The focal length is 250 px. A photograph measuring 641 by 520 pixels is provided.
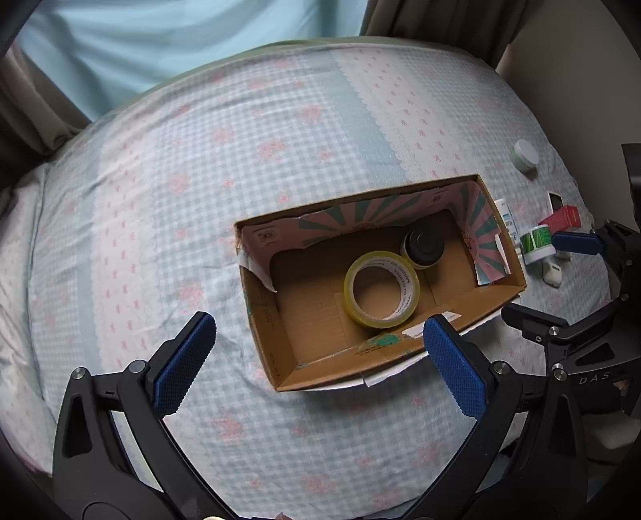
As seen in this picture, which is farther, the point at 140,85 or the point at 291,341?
the point at 140,85

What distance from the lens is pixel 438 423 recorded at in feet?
0.86

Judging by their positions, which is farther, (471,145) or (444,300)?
(471,145)

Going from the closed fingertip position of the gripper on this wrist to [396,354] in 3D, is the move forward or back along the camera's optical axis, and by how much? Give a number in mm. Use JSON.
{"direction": "forward", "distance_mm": 77}

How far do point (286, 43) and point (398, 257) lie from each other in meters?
0.62

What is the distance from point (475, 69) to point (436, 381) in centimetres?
85.2

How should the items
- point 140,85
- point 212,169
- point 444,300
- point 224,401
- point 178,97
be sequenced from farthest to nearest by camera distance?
point 140,85, point 178,97, point 212,169, point 444,300, point 224,401

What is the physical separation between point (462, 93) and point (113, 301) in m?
0.86

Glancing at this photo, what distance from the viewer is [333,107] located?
408 millimetres

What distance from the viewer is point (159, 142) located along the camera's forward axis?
0.38 m

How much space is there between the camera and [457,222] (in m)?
0.34

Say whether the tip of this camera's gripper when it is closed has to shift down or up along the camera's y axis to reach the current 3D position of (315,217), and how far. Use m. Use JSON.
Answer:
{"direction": "up", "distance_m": 0.071}

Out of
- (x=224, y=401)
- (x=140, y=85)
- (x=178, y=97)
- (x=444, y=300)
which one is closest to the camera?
(x=224, y=401)

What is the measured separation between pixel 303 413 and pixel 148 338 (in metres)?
0.24

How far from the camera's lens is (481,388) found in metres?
0.06

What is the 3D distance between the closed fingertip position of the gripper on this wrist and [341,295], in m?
0.18

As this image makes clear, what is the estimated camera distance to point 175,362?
74 millimetres

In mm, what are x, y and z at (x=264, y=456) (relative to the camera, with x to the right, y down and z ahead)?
(-75, 276, 242)

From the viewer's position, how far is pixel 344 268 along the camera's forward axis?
318mm

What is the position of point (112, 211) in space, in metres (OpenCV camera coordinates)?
(-0.381, -0.073, 0.334)

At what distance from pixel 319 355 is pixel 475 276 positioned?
256 mm

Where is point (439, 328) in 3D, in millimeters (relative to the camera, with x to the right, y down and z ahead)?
(56, 36, 102)

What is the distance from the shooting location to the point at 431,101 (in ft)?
1.42

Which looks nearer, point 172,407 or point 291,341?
point 172,407

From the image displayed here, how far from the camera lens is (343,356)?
0.26 meters

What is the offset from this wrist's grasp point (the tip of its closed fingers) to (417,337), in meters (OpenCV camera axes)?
(0.102, 0.055, 0.102)

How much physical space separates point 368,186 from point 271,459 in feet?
1.37
